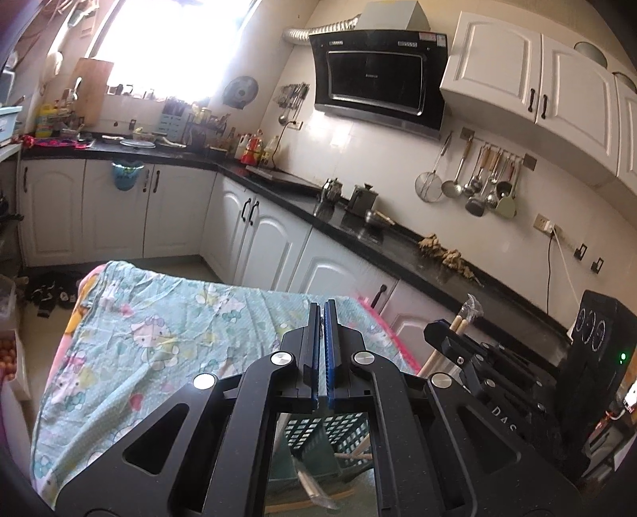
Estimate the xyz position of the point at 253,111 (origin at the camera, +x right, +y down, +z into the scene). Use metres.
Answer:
(-0.551, -1.198, 1.780)

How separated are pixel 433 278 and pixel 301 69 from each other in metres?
1.942

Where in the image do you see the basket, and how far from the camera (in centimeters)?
(342, 434), 27.7 centimeters

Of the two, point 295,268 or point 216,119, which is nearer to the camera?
point 295,268

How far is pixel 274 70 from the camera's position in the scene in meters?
1.708

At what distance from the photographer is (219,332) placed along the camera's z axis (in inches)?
17.30

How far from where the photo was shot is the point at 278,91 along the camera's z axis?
1.780 metres

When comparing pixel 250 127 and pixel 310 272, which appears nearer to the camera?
pixel 310 272

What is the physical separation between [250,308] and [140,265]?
43.96 inches

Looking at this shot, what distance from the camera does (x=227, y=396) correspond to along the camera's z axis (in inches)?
2.55

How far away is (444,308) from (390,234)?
530 mm

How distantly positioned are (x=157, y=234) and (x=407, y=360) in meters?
1.423

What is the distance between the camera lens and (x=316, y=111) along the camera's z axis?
157.8cm

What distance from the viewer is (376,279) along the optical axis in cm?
78.8

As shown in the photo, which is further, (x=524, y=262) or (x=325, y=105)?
(x=325, y=105)

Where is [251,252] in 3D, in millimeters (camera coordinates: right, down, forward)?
(-334, -6, 1199)

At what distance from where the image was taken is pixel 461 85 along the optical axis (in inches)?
28.49

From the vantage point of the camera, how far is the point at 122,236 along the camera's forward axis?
105.4 centimetres

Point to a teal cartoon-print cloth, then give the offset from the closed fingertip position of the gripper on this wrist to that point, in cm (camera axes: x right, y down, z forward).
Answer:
[159, 338], offset (-28.4, 11.9, 22.5)

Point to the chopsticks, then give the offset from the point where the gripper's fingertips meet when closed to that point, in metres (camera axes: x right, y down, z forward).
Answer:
[458, 324], offset (0.104, 0.018, 0.024)
